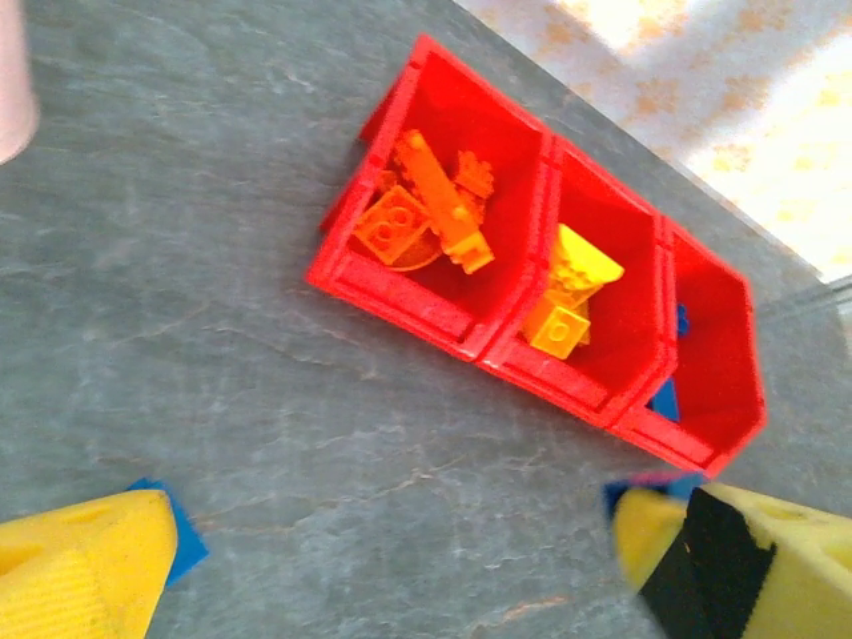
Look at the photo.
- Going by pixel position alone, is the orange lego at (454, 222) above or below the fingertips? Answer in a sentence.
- In the image, the orange lego at (454, 222) is above the fingertips.
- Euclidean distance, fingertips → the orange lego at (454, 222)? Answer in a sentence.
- From the fingertips, the distance to the orange lego at (454, 222) comes to 24.3 cm.
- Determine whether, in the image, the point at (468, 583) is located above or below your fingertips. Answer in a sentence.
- The point at (468, 583) appears below the fingertips in the image.
